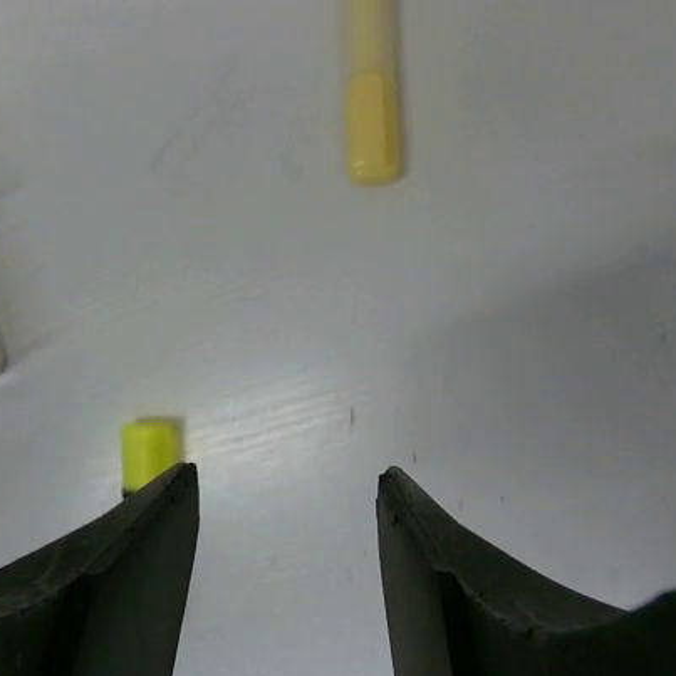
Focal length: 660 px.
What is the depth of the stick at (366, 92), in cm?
30.1
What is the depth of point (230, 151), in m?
0.316
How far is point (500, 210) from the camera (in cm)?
29.5
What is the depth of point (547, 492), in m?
0.301
